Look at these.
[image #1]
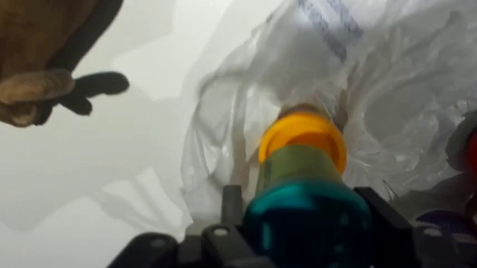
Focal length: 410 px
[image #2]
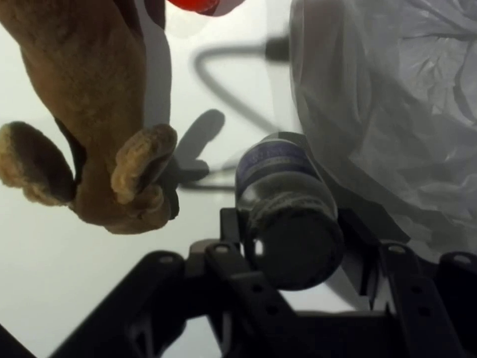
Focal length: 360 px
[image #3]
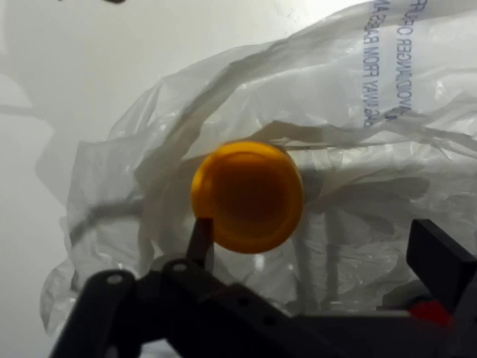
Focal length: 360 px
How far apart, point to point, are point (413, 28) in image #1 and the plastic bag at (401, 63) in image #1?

22 millimeters.

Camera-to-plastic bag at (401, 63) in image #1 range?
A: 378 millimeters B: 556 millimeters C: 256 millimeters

C

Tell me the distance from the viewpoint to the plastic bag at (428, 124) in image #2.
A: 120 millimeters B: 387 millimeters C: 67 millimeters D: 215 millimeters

D

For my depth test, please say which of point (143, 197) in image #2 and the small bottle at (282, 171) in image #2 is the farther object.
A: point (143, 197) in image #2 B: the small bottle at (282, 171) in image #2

A

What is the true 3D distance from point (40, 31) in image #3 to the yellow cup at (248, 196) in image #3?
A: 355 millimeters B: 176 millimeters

B

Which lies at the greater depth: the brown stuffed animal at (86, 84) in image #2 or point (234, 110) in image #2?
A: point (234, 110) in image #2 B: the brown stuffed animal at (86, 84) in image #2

A

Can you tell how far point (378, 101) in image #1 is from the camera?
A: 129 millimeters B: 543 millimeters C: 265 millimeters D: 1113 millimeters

C

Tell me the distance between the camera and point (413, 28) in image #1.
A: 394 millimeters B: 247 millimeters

B

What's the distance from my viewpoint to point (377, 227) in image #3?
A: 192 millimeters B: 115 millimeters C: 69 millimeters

A

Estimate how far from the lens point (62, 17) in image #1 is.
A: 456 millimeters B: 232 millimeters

B

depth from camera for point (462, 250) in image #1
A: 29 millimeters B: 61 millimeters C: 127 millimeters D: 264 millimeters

C

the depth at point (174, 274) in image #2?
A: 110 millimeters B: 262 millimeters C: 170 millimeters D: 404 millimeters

A

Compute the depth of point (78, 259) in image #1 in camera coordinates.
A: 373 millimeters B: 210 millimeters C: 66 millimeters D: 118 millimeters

A

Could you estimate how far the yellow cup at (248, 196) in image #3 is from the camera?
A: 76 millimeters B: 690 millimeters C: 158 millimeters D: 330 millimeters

C

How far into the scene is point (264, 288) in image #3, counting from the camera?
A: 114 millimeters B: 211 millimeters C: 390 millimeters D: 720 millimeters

B

